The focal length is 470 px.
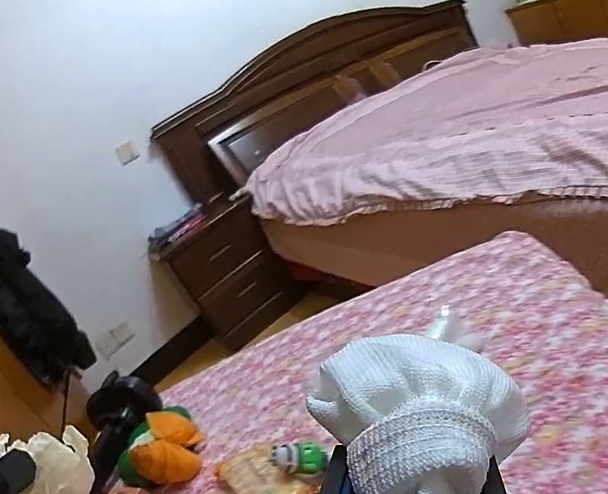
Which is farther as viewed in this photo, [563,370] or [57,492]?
[563,370]

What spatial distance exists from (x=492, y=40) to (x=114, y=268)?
279.5 centimetres

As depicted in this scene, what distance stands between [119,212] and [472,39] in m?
2.331

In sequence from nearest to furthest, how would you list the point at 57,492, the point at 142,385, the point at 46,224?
1. the point at 57,492
2. the point at 142,385
3. the point at 46,224

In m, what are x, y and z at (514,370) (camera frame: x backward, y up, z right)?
(-0.271, -0.076, 0.132)

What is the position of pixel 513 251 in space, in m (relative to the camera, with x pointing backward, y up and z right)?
(-0.400, -0.001, 0.187)

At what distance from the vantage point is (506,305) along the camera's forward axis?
0.336 m

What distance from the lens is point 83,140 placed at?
6.450 feet

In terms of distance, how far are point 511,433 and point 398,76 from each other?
2635 millimetres

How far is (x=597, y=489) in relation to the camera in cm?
16.6

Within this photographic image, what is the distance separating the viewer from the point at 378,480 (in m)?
0.086

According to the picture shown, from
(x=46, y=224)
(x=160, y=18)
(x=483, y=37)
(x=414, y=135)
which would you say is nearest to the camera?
(x=414, y=135)

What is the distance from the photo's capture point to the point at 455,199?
93.7 cm

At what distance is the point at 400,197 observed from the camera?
110.6 cm

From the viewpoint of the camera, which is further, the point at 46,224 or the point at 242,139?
the point at 242,139

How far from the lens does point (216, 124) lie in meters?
2.187

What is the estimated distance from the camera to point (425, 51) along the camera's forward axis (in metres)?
2.599

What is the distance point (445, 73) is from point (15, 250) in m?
2.041

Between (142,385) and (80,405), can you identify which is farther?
(80,405)

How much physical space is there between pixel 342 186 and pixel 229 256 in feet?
2.287

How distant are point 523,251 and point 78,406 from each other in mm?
1802

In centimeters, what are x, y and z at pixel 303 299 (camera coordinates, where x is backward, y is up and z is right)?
(-202.3, -22.2, -0.4)

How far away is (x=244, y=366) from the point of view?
0.483 meters
